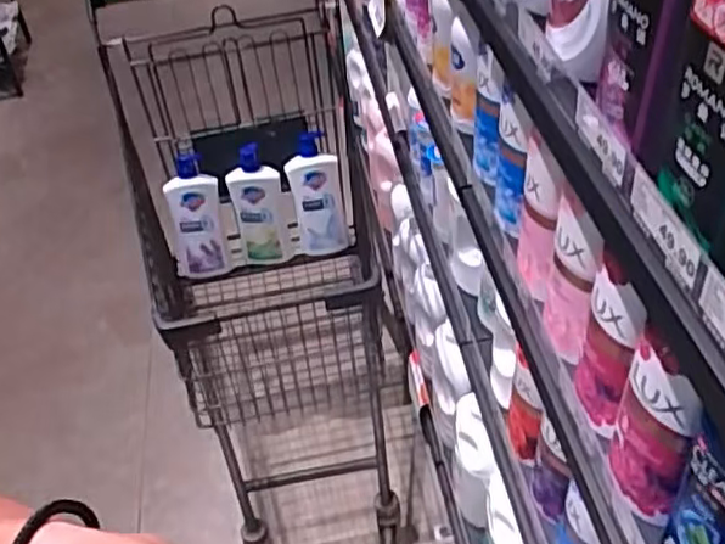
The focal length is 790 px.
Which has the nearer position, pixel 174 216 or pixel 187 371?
pixel 187 371

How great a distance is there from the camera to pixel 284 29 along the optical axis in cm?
140.9

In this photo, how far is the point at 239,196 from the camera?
1.519m

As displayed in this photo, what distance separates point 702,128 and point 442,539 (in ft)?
4.222

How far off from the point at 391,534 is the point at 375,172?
3.099 feet

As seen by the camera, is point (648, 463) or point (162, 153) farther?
point (162, 153)

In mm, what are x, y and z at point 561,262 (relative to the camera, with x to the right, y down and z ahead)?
(196, -10, 777)

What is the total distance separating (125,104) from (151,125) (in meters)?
0.084

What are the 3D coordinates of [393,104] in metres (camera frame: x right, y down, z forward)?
(0.067, -0.362, 1.691)

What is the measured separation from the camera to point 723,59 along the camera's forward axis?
0.430 m

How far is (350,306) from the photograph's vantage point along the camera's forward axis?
3.604 ft

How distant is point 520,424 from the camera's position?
1102mm

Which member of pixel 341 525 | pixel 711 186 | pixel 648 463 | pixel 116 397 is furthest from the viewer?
pixel 116 397

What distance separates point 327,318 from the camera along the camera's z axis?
1097 millimetres

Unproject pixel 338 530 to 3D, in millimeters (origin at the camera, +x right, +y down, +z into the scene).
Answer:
(-48, 516, 1593)

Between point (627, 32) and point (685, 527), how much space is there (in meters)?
0.373

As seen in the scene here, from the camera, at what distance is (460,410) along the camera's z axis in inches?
53.49

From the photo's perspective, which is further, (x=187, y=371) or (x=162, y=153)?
(x=162, y=153)

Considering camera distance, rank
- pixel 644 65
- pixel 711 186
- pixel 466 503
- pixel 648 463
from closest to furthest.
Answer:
pixel 711 186, pixel 644 65, pixel 648 463, pixel 466 503

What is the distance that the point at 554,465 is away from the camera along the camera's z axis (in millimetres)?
1002

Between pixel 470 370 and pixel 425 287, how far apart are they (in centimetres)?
30.0

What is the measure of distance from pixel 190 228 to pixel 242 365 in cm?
46.3

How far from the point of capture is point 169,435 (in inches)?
76.72
